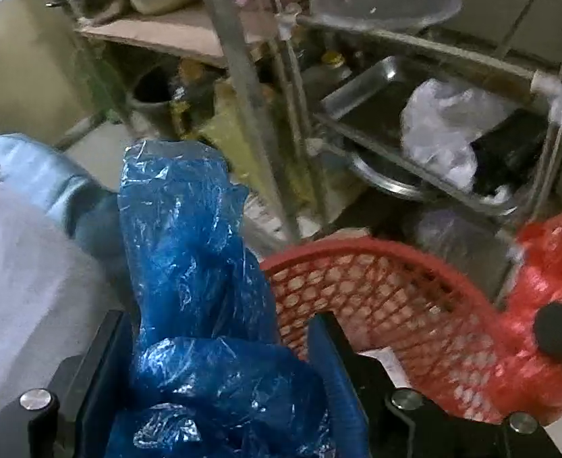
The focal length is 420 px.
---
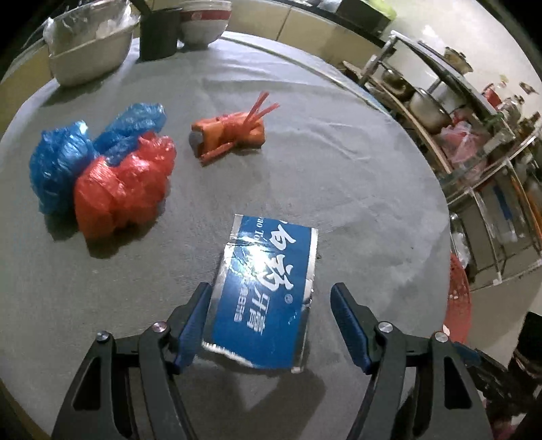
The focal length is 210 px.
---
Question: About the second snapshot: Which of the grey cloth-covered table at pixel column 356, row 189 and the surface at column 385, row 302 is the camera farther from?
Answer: the grey cloth-covered table at pixel column 356, row 189

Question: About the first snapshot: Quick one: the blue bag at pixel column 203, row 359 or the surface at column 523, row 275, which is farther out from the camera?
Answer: the surface at column 523, row 275

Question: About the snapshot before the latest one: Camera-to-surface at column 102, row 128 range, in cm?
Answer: 161.5 cm

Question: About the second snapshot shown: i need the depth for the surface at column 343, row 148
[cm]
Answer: 25.0 cm

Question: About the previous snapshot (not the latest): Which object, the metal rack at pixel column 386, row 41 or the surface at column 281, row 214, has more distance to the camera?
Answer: the surface at column 281, row 214

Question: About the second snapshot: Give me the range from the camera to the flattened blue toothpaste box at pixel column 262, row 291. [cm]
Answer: 12.8 cm

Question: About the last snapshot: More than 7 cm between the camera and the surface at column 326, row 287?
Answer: yes

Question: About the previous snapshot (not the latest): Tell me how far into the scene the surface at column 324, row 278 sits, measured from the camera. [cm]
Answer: 34.4 cm

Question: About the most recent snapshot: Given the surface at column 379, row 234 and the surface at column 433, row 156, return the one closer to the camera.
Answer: the surface at column 379, row 234

